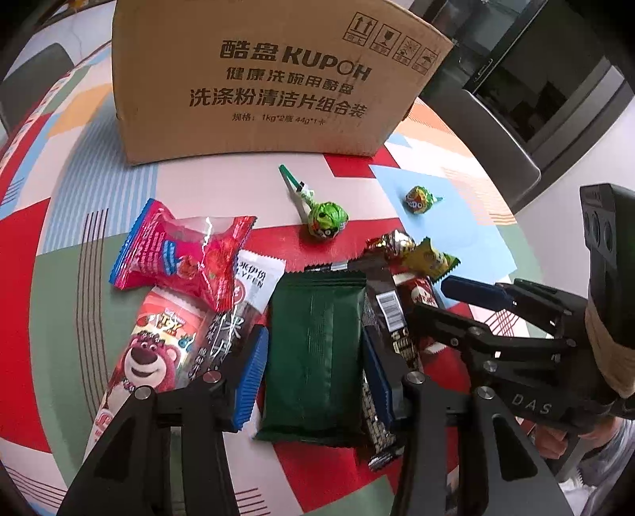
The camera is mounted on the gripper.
Q: Could you estimate how far the white-and-black packet @ (246, 293) is from the camera? Report lengths in centimetres.
A: 12
Q: Can you tell me whether the cardboard box @ (270, 83) or the pink packet @ (182, 254) is closer to the camera?
A: pink packet
Q: Would you say pixel (242, 135) lies more than 40cm from where the camera is?
A: no
Q: What's the depth of the bear-print packet @ (150, 349) in this frame? Report lengths in centimetres.
A: 9
